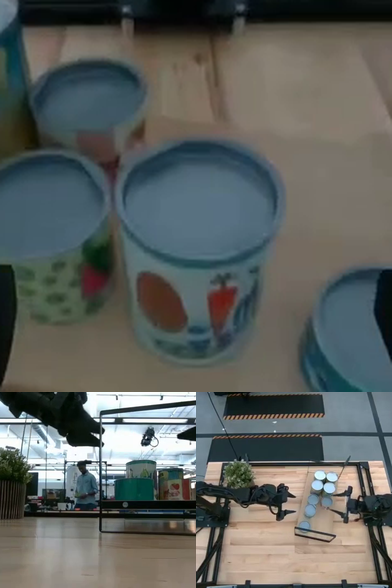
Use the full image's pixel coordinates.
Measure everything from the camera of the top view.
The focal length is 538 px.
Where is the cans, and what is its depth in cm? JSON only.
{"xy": [194, 301], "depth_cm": 21.0}
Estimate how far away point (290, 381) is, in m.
0.244
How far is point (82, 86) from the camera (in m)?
0.300
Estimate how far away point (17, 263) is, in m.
0.224
